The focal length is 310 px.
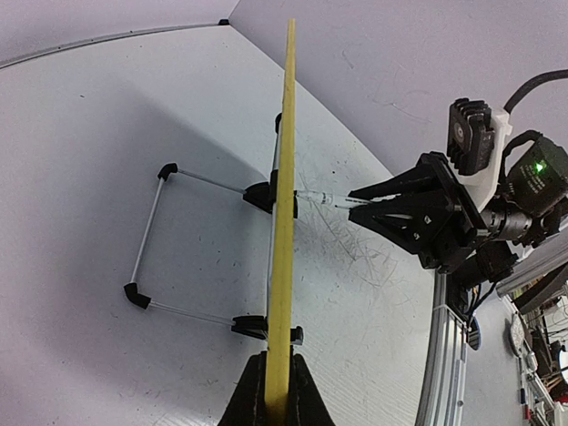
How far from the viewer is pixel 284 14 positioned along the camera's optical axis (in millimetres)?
622

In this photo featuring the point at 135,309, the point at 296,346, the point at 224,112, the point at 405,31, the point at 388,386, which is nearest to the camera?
the point at 135,309

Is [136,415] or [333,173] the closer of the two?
[136,415]

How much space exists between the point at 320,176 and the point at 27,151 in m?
0.41

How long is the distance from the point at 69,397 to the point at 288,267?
8.24 inches

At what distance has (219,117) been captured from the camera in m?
0.43

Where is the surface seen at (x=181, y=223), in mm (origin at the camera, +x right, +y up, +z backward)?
(-104, -11, -304)

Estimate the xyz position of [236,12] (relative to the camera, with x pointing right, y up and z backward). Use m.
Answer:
(-0.118, 0.503, -0.660)

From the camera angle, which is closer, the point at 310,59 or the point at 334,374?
the point at 334,374

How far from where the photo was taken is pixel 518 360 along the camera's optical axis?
2.065 ft

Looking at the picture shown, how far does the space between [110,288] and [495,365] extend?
75.3cm

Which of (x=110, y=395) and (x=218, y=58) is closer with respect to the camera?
(x=110, y=395)

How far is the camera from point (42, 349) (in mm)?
166

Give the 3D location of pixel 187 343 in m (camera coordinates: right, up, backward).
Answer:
(-0.083, -0.113, -0.242)

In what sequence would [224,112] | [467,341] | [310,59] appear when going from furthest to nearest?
1. [310,59]
2. [467,341]
3. [224,112]

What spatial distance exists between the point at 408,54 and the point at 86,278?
67.9 centimetres

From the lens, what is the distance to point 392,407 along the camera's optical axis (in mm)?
328

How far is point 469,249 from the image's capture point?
22.5 centimetres

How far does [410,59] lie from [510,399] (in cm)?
81.7

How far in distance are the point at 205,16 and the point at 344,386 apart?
0.74 metres

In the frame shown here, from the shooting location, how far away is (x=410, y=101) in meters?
0.61

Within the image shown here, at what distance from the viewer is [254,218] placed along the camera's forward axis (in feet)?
1.20

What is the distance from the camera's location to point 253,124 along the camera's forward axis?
471 millimetres
